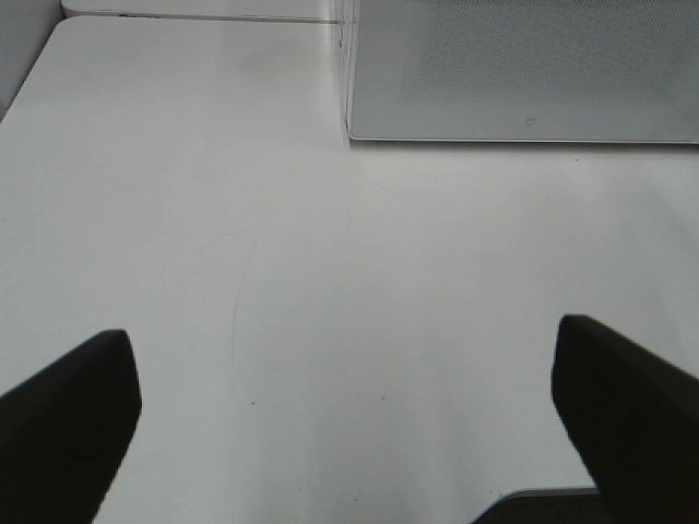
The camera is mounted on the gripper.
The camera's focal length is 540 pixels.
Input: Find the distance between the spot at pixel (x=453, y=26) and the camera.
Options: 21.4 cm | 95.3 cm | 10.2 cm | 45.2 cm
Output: 45.2 cm
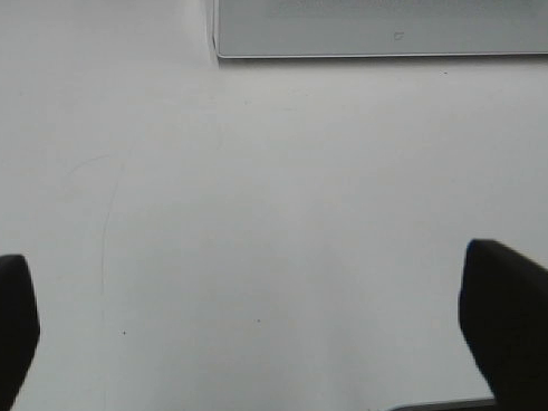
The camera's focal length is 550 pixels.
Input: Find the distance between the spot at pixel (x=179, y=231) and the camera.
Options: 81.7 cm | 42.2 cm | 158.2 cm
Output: 42.2 cm
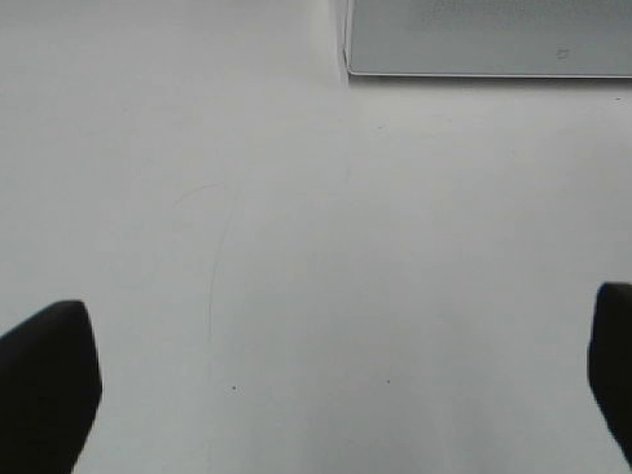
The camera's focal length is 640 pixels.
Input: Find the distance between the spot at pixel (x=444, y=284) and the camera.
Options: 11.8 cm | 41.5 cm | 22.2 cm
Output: 41.5 cm
